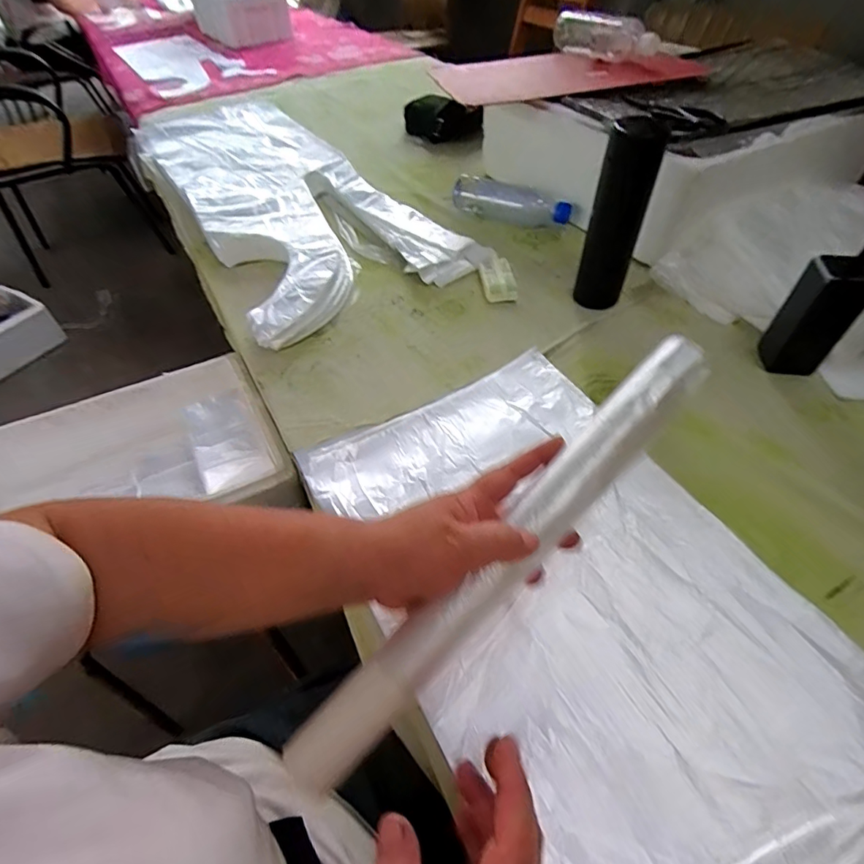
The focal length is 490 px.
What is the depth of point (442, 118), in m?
1.098
